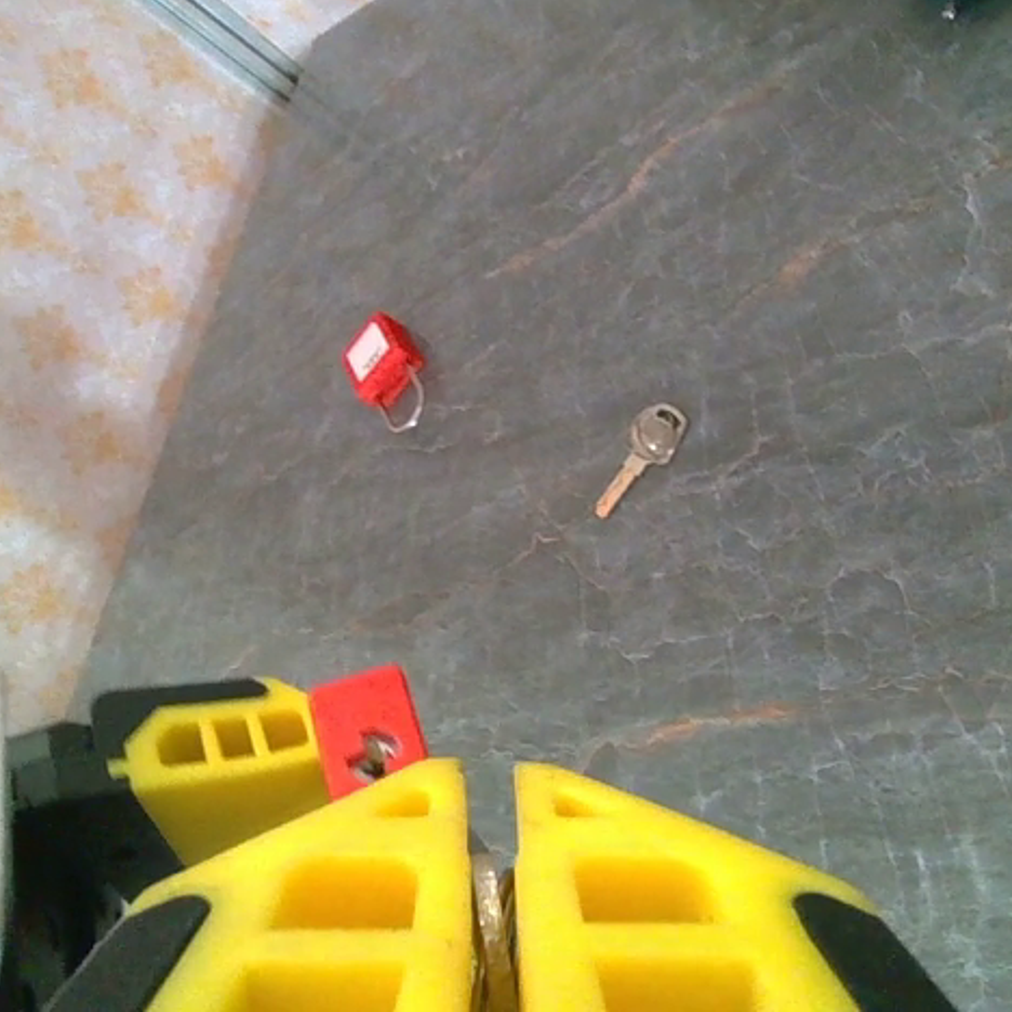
* **object width the red padlock seen at [385, 362] (centimeters):** 4.1
* **farther one between the red padlock seen at [385, 362] and the small metal key seen at [654, 433]:** red padlock
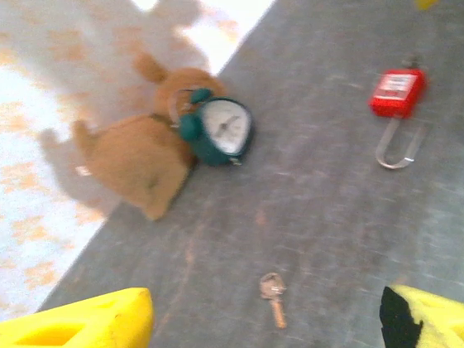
* **object width the green alarm clock seen at [217, 132] (centimeters):** 9.8
* **farther one between the key seen at [272, 285] and the green alarm clock seen at [217, 132]:** green alarm clock
